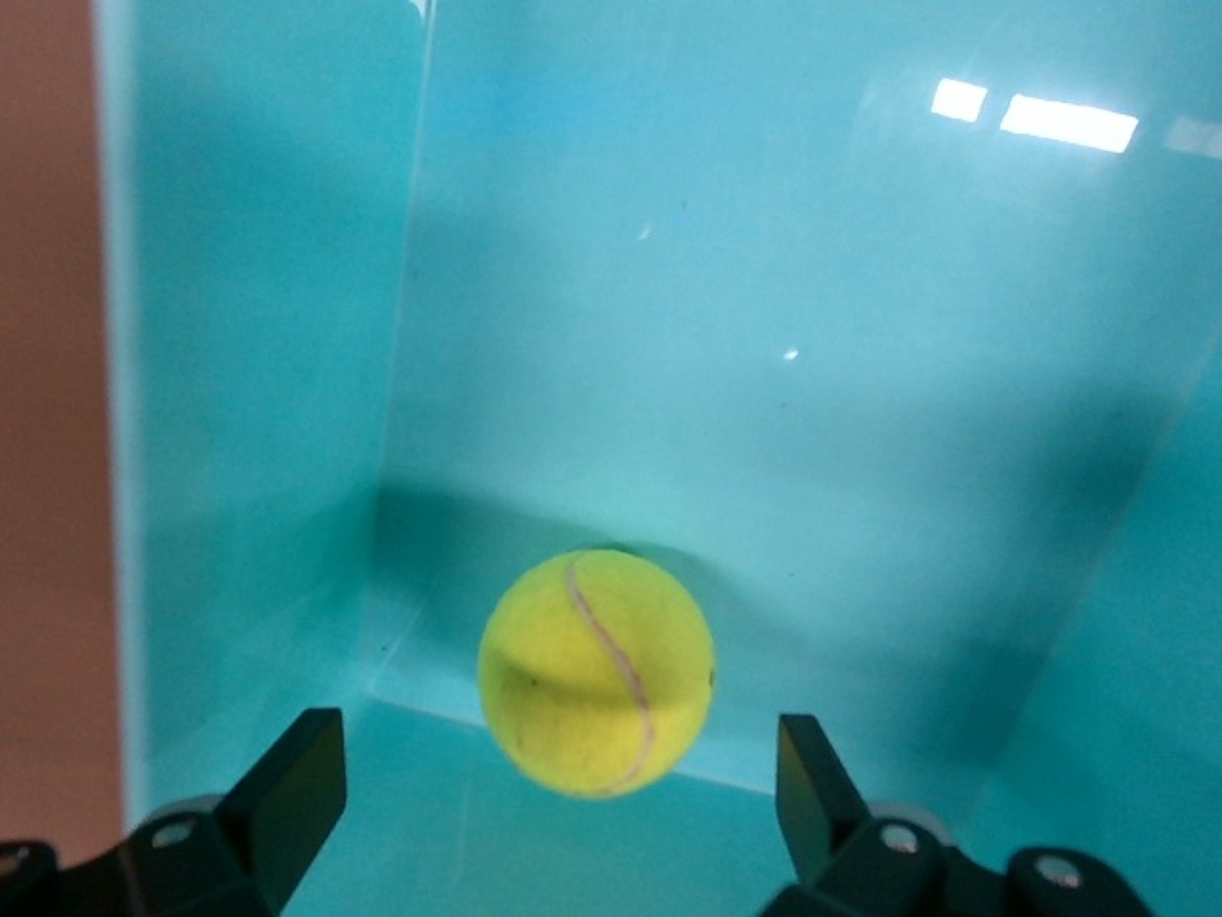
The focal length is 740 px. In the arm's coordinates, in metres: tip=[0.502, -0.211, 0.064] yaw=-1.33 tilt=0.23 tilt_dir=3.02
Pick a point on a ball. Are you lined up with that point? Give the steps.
Ball: at (596, 675)
Spot straight below the gripper: (575, 690)
Offset right in the picture ≈ 0.005 m
Offset up in the picture ≈ 0.004 m
Picture right, in the arm's axes = (cos(yaw), sin(yaw)) = (cos(-1.33), sin(-1.33)) = (0.238, -0.971)
Picture up, in the arm's axes = (-sin(yaw), cos(yaw)) = (0.971, 0.238)
Move = offset right × picture right + offset up × picture up = 0.005 × (0.238, -0.971) + 0.004 × (0.971, 0.238) = (0.005, -0.004) m
Target = tip + move = (0.502, -0.211) + (0.005, -0.004) = (0.507, -0.215) m
Length of the move = √(0.005² + (-0.004)²) = 0.006 m
Lined up (within 0.02 m)? 0.006 < 0.02, so yes
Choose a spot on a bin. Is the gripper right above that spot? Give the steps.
Bin: at (266, 381)
Spot straight below the gripper: (575, 690)
Offset right in the picture ≈ -0.064 m
Offset up in the picture ≈ 0.075 m
Picture right, in the arm's axes = (cos(yaw), sin(yaw)) = (cos(-1.33), sin(-1.33)) = (0.238, -0.971)
Picture up, in the arm's axes = (-sin(yaw), cos(yaw)) = (0.971, 0.238)
Move = offset right × picture right + offset up × picture up = -0.064 × (0.238, -0.971) + 0.075 × (0.971, 0.238) = (0.058, 0.080) m
Target = tip + move = (0.502, -0.211) + (0.058, 0.080) = (0.560, -0.131) m
Length of the move = √(0.058² + 0.080²) = 0.099 m
Lined up (within 0.02 m)? 0.099 ≥ 0.02, so no
